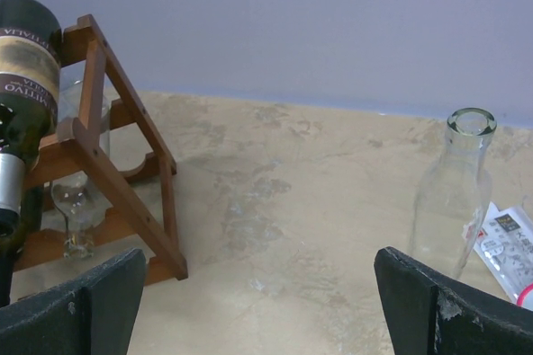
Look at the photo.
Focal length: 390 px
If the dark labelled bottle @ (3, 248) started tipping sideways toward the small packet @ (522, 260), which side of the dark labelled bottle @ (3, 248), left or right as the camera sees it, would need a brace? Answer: right
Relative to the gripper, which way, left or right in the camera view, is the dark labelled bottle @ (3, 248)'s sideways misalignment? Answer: left
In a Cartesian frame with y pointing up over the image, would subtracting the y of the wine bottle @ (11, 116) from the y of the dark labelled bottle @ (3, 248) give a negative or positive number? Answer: negative
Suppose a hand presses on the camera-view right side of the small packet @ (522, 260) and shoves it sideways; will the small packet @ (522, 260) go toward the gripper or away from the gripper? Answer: toward the gripper
